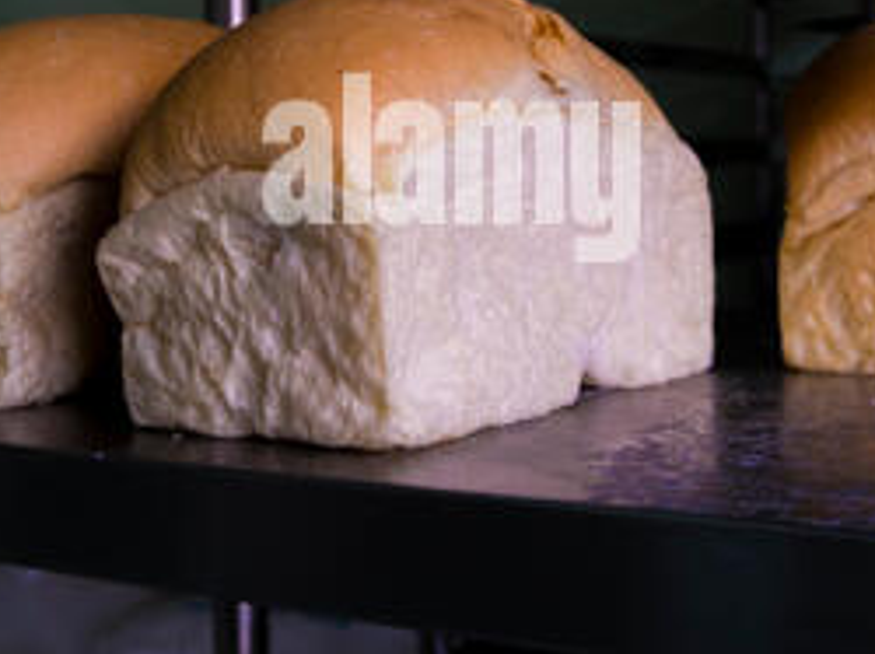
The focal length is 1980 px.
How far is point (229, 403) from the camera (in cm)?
72.6
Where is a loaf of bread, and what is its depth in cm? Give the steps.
Pixel: (379, 271)
Edges: (99, 250), (708, 215)
Size in pixels = sqrt((708 - 99)^2 + (250 - 215)^2) = 610 px
Actual size ≈ 22.3 cm
Depth = focal length * actual size / size in pixels = 1980 * 22.3 / 610 = 72.4 cm
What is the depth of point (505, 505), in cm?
61.2
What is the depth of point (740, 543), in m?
0.582
